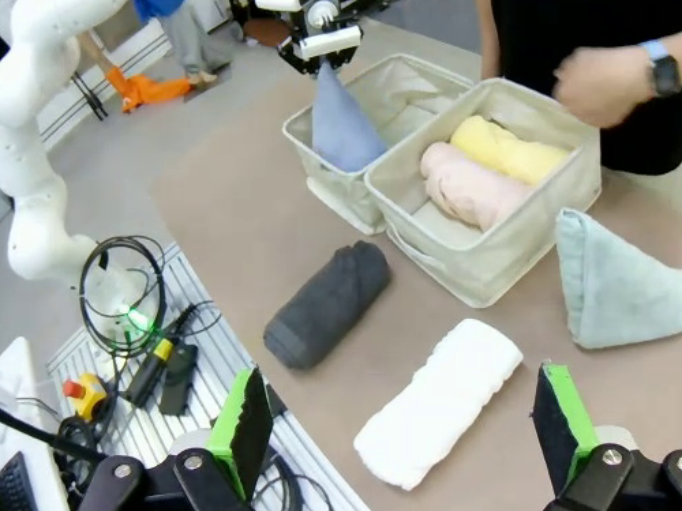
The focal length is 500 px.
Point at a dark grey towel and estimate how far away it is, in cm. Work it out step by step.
Position in the image: (304, 330)
Edge pixels: (279, 357), (381, 253)
Span in the image = sqrt((381 - 279)^2 + (357 - 253)^2) = 146 px
Actual span ≈ 20.4 cm
Depth = focal length * actual span / span in the image = 500 * 20.4 / 146 = 69.9 cm
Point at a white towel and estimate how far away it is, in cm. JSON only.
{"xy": [416, 428], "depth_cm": 51.6}
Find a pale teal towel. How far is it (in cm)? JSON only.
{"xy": [622, 296], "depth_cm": 51.3}
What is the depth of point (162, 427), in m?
0.83
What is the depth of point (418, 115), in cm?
93.9
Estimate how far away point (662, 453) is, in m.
0.48
